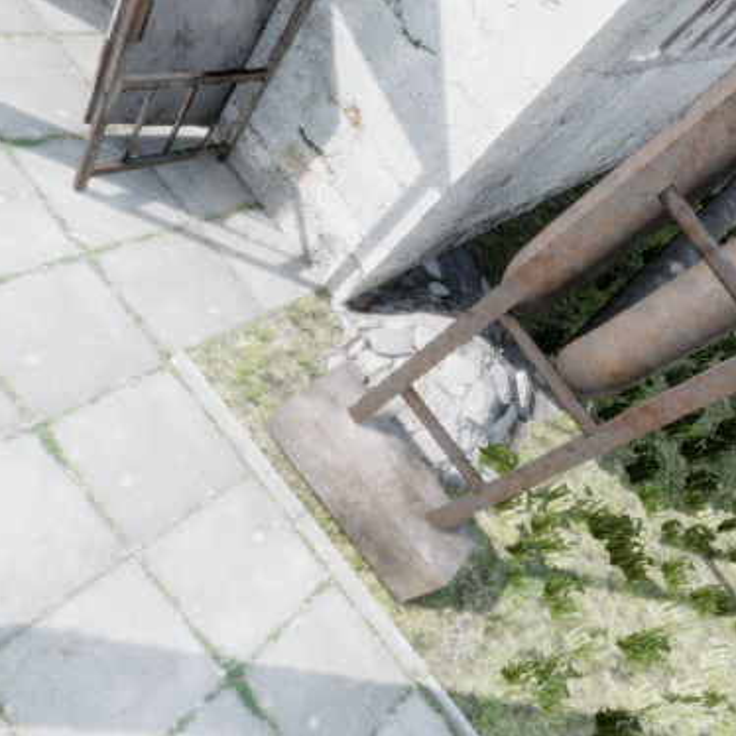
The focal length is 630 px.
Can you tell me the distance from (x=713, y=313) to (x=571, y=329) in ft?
12.5

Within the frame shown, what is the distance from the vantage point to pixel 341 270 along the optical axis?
588 centimetres

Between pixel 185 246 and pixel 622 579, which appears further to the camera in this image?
pixel 622 579

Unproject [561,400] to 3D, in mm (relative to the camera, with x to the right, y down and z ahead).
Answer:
(1134, 193, 3548)

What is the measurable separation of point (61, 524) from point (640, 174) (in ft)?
12.3

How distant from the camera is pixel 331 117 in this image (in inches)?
208

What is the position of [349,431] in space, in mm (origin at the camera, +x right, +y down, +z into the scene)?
(-115, 478, 4642)

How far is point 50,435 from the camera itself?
415 cm

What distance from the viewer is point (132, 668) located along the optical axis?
3.75 meters

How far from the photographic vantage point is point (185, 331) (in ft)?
16.5

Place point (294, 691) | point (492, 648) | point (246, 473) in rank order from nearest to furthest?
point (294, 691)
point (246, 473)
point (492, 648)

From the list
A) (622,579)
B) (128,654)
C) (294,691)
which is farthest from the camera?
(622,579)

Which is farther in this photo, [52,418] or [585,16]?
[52,418]

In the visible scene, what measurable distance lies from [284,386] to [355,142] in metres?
2.07

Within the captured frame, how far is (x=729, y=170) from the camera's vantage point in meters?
4.10

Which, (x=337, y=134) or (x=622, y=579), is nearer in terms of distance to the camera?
(x=337, y=134)

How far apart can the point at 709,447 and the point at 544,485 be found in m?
3.68

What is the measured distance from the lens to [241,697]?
13.0ft

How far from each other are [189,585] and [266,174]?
3677 mm

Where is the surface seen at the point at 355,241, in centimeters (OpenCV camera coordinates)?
(-8, -111, 564)

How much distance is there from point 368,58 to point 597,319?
334cm

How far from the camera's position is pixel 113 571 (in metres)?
3.95

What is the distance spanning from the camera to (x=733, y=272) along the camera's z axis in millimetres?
2736
